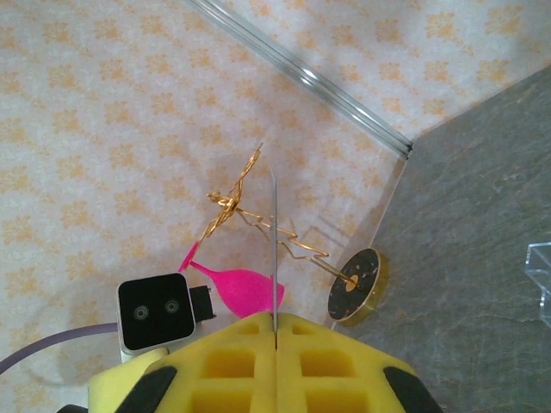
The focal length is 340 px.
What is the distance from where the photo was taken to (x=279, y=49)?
0.796 m

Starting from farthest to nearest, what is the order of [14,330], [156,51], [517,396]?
[156,51] → [14,330] → [517,396]

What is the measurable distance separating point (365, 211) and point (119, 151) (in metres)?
0.562

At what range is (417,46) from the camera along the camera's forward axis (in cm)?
62.2

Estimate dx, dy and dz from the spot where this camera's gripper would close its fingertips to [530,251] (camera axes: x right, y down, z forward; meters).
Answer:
(0.190, 0.001, 0.158)

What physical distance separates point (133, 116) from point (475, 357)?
701 mm

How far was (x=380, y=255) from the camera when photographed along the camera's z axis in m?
0.606

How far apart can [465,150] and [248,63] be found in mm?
508

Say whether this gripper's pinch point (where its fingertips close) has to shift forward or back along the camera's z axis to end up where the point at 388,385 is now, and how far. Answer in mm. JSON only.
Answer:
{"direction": "back", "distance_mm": 36}

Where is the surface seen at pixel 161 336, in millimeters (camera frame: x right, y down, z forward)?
(-69, 78, 197)

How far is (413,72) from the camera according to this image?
2.216ft

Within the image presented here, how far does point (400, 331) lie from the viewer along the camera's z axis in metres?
0.474

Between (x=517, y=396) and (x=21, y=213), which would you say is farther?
(x=21, y=213)

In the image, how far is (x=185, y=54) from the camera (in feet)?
2.464

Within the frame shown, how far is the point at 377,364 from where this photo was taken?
64 millimetres

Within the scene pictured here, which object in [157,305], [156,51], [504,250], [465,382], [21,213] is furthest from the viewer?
[156,51]

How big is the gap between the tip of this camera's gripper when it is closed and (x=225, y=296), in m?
0.480

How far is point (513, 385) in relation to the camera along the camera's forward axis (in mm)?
304

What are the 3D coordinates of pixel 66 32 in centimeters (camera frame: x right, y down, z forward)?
(-43.6, -35.2, 68.5)

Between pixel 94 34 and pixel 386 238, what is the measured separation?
73.5 cm

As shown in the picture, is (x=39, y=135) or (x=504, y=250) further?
(x=39, y=135)

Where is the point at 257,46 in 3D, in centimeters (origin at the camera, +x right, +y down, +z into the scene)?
(-5.0, -37.1, 79.2)

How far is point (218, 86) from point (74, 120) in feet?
0.992

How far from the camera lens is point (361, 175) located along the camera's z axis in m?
0.829

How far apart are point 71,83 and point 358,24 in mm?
580

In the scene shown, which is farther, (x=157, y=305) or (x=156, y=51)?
(x=156, y=51)

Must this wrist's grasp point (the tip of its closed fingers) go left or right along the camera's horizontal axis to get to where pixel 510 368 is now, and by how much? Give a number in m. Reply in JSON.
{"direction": "right", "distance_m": 0.218}
